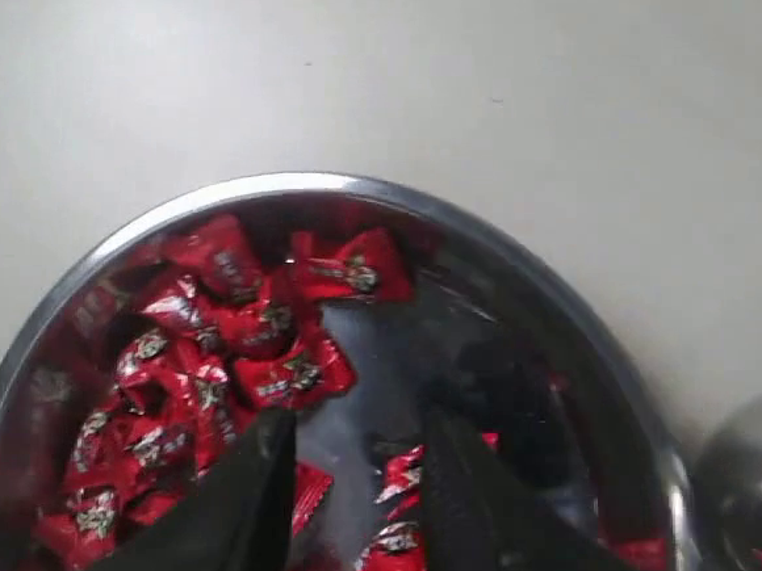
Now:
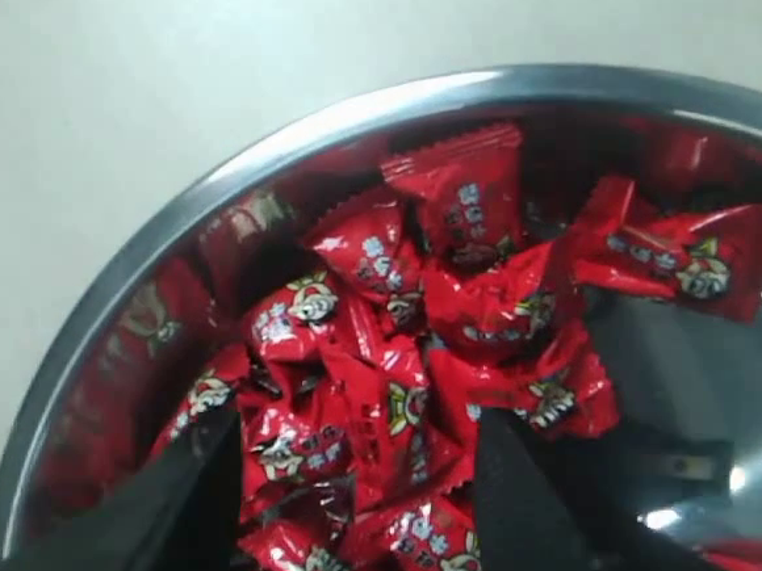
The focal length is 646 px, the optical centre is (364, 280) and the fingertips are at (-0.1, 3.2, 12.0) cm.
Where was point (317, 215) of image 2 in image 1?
[144, 292]
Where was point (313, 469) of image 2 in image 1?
[169, 453]
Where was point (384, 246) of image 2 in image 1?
[186, 301]
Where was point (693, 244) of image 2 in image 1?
[348, 260]
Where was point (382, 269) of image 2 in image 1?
[186, 315]
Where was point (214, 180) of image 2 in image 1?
[69, 279]
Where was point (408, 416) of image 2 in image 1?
[210, 398]
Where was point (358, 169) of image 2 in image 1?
[157, 258]
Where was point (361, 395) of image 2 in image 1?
[181, 393]
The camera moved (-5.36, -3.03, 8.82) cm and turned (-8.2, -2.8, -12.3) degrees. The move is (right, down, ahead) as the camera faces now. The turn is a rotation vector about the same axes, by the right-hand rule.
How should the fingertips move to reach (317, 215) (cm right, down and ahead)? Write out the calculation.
In image 1: (144, 292)
Lens distortion: small
Without the rotation = (144, 292) rotated by (8.2, 2.8, 12.3) degrees = (188, 156)
Parallax in x = 188 - 317 = -129 px
Pixels from centre = 188 - 364 = -176 px
Depth = (focal length * move right - pixels from centre * move ahead) / parallax = (646 * (-5.36) - (-176) * 8.82) / (-129) = (-3462.56 - (-1552.32)) / (-129) = -1910.24 / (-129) = 14.8 cm
Right of the camera = (x - centre x) * depth / focal length = (317 - 364) * 14.8 / 646 = -1.1 cm
Down from the camera = (y - centre y) * depth / focal length = (215 - 280) * 14.8 / 646 = -1.5 cm
Offset = (right, down, depth) - fingertips = (-1.1, -1.5, 14.8) - (-0.1, 3.2, 12.0) = (-1.0, -4.7, 2.8) cm
Between the fingers? no
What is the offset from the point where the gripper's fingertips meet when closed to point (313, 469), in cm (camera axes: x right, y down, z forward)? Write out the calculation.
In image 1: (169, 453)
Lens distortion: small
Without the rotation = (169, 453) rotated by (8.2, 2.8, 12.3) degrees = (185, 316)
Parallax in y = 316 - 469 = -153 px
Pixels from centre = 316 - 280 = 36 px
Depth = (focal length * move down - pixels from centre * move ahead) / parallax = (646 * (-3.03) - 36 * 8.82) / (-153) = (-1957.38 - 317.52) / (-153) = -2274.9 / (-153) = 14.9 cm
Right of the camera = (x - centre x) * depth / focal length = (313 - 364) * 14.9 / 646 = -1.2 cm
Down from the camera = (y - centre y) * depth / focal length = (469 - 280) * 14.9 / 646 = 4.4 cm
Offset = (right, down, depth) - fingertips = (-1.2, 4.4, 14.9) - (-0.1, 3.2, 12.0) = (-1.1, 1.2, 2.9) cm
Between the fingers? no
